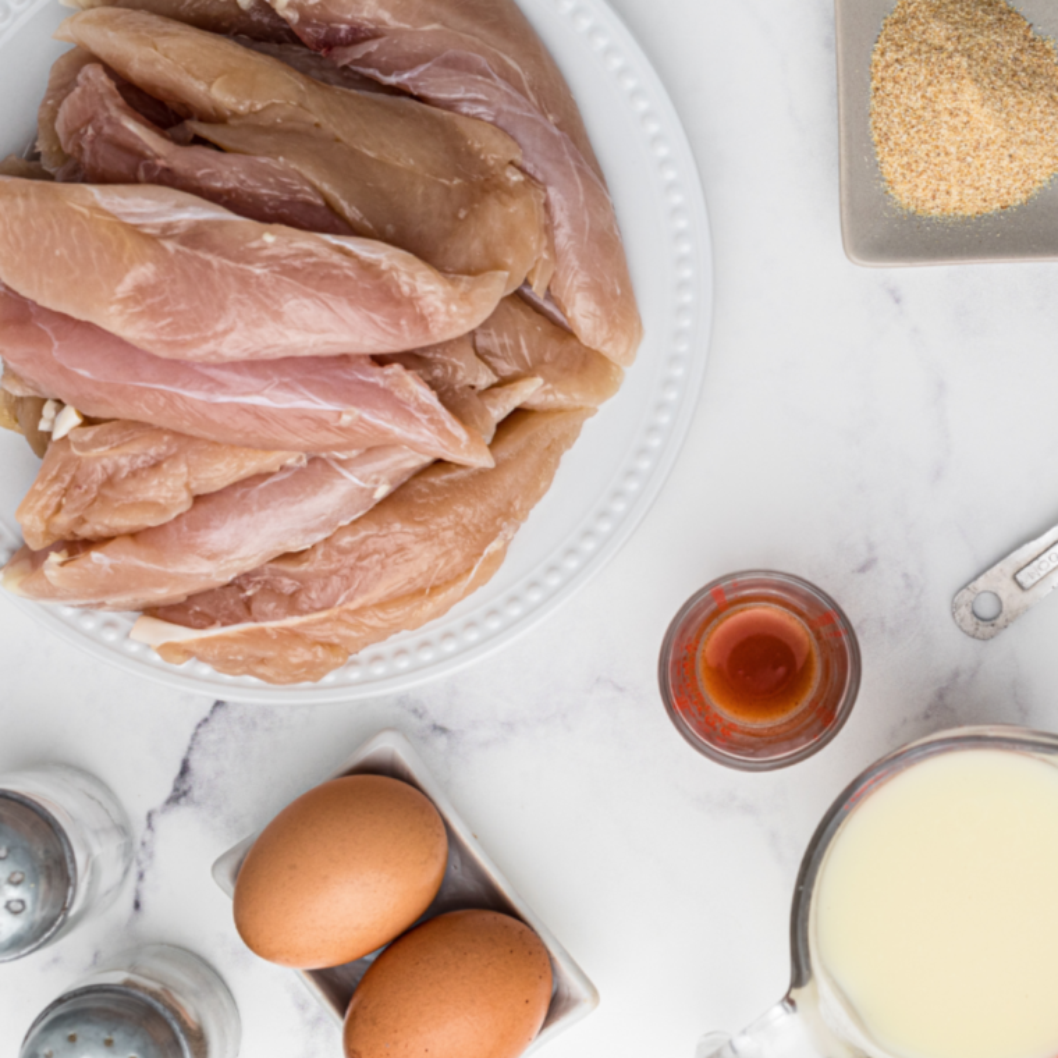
Prompt: Which of these two is the bigger thing: the gray square dish at (453, 893), the chicken breast fillet at (340, 142)?
Response: Of the gray square dish at (453, 893) and the chicken breast fillet at (340, 142), the one you would call bigger is the chicken breast fillet.

Prompt: How far into the scene is the small glass bowl at (785, 728), counting from the camera in millimetres?
Response: The camera sees the small glass bowl at (785, 728) at a depth of 381 millimetres.

Prompt: How much jaw opening does the gray square dish at (453, 893) require in millimetres?
Response: The physical width of the gray square dish at (453, 893) comes out to 59 millimetres.

